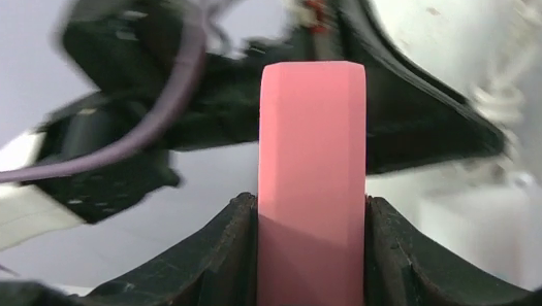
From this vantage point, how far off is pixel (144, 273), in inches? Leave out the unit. 3.3
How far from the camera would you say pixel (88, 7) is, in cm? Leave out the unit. 24.0
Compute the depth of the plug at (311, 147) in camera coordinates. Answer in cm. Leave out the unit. 12.1
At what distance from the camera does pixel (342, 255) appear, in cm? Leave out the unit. 11.7
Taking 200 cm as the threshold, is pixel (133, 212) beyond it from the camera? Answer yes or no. No
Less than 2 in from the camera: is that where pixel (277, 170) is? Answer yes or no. No
